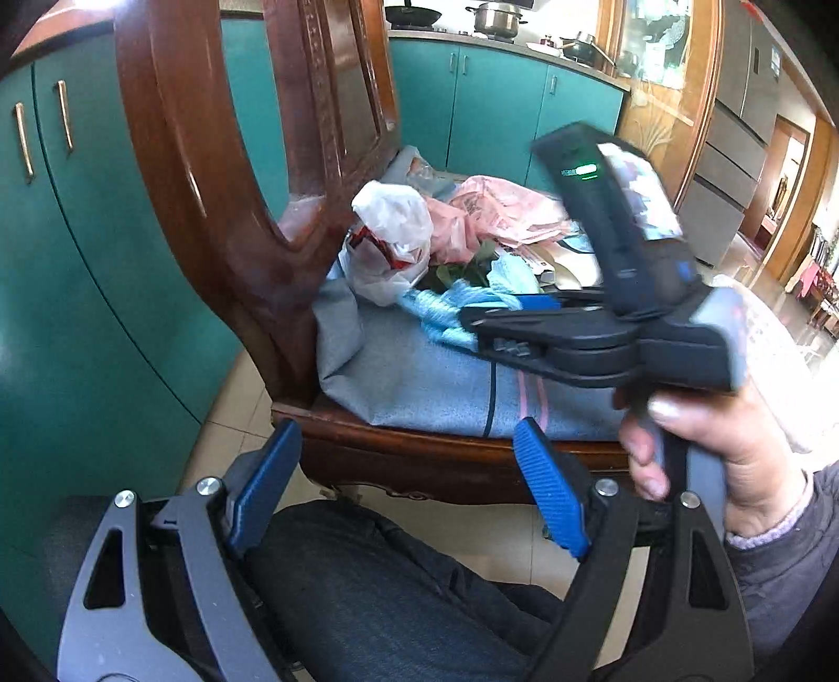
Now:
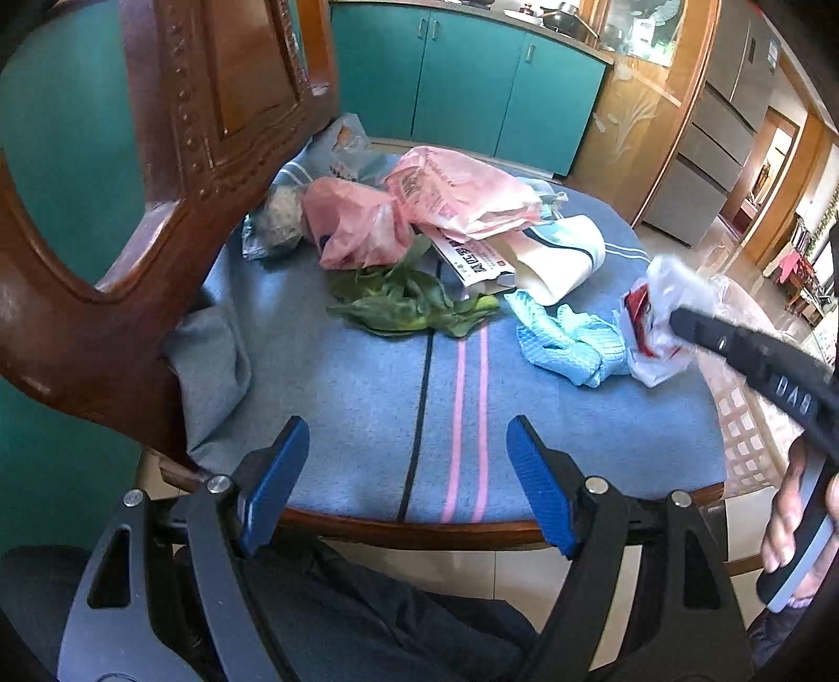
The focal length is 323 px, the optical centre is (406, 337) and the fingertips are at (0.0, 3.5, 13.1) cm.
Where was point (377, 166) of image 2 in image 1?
[447, 190]
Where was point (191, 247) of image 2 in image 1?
[331, 232]
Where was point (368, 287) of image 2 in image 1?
[448, 279]
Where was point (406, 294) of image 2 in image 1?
[478, 283]
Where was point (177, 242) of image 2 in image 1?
[323, 225]
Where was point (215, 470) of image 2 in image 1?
[338, 397]
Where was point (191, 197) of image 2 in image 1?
[329, 196]
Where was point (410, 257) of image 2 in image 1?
[479, 257]
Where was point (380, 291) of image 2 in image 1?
[457, 282]
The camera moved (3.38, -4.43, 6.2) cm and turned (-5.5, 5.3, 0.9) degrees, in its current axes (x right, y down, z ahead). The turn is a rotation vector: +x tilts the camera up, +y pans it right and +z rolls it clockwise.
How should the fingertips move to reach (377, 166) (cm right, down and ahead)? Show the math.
In image 1: (447, 190)
Lens distortion: too large to triangulate
Depth by eye ≈ 23.4 cm
Right of the camera ≈ -2.3 cm
Down from the camera ≈ -13.9 cm
Offset = (right, down, depth) - fingertips = (-2.3, -13.9, 23.4) - (0.0, 3.5, 13.1) = (-2.3, -17.4, 10.3) cm
Between the fingers? no
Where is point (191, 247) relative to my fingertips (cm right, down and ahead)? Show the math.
In image 1: (331, 232)
Lens distortion: too large to triangulate
Depth by eye ≈ 12.5 cm
Right of the camera ≈ -10.3 cm
Down from the camera ≈ -4.3 cm
Offset = (right, down, depth) - fingertips = (-10.3, -4.3, 12.5) - (0.0, 3.5, 13.1) = (-10.3, -7.8, -0.6) cm
Between the fingers? no
